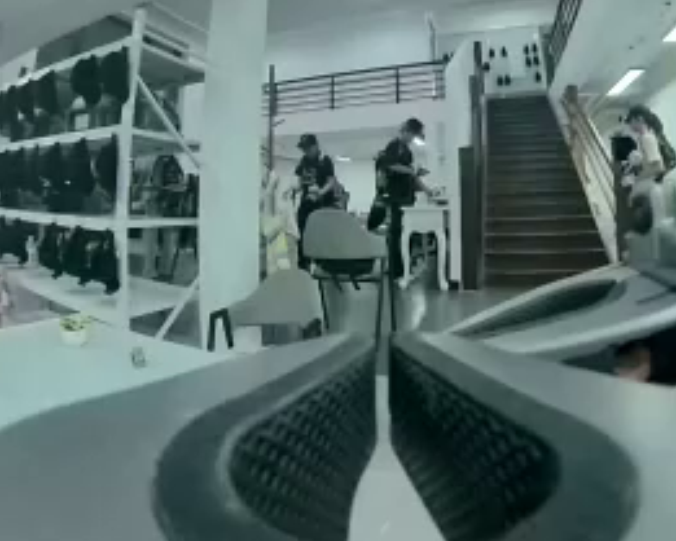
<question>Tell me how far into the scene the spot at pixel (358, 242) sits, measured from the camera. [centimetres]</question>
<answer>about 213.3 centimetres</answer>
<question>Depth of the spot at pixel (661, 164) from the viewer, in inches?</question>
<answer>about 94.8 inches</answer>
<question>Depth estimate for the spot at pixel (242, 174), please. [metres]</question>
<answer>about 2.012 metres</answer>
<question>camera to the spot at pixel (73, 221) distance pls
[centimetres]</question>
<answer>about 177.9 centimetres</answer>
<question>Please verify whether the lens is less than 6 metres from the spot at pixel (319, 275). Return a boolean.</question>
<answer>true</answer>
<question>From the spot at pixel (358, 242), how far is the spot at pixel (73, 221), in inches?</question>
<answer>about 57.6 inches</answer>
